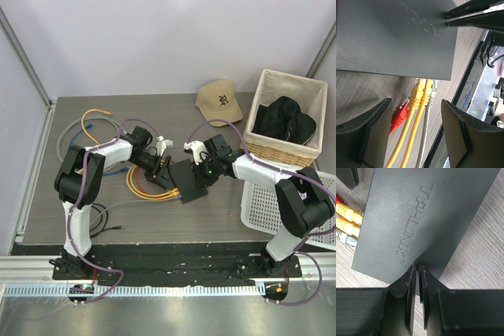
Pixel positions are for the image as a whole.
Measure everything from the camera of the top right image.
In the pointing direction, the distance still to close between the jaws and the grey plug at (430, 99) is 1.6 centimeters.
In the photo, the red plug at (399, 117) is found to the left of the gripper.
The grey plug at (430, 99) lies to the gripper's right.
